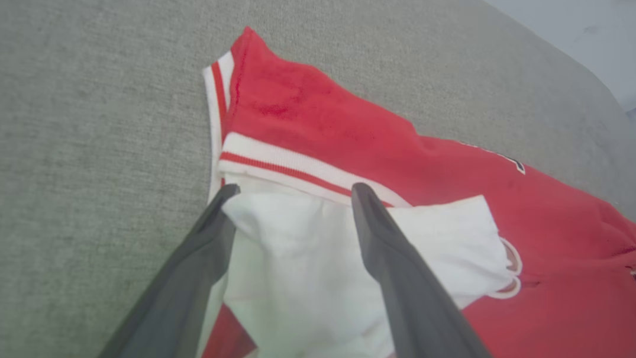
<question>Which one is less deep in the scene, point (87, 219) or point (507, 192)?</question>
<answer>point (87, 219)</answer>
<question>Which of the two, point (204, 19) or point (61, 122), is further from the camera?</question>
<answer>point (204, 19)</answer>
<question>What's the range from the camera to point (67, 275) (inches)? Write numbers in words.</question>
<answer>four inches</answer>
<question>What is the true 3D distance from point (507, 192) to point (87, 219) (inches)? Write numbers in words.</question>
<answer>ten inches</answer>
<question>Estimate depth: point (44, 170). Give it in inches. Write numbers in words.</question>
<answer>four inches</answer>
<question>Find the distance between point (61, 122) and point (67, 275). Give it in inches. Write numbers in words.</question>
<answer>two inches</answer>
